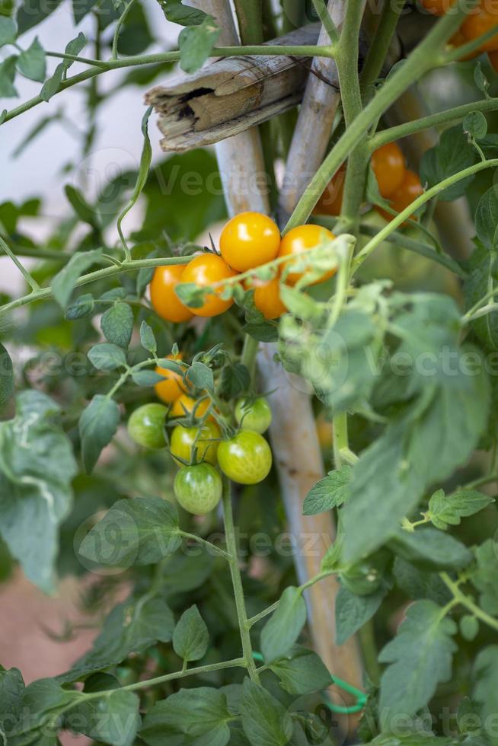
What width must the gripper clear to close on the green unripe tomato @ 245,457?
around 2.4 centimetres
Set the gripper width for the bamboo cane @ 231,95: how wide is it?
around 3.2 centimetres
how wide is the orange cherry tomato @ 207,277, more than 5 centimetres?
no
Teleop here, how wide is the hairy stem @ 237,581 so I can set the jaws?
around 0.4 centimetres
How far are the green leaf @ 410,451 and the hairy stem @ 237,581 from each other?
around 14.3 centimetres
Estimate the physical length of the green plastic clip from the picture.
around 6.3 centimetres
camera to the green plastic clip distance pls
around 55.8 centimetres
